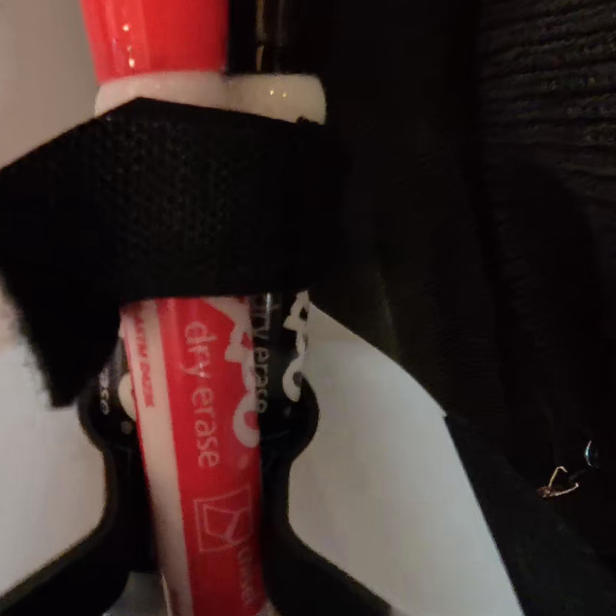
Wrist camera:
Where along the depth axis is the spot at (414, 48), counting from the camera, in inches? Approximately 8 inches.
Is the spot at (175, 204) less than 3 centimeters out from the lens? No
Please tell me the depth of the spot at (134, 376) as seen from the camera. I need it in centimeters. About 7 centimeters.
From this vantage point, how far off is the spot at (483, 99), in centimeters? It's 19 centimeters away.
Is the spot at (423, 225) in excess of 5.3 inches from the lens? Yes
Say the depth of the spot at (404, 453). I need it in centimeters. Close to 9 centimeters.
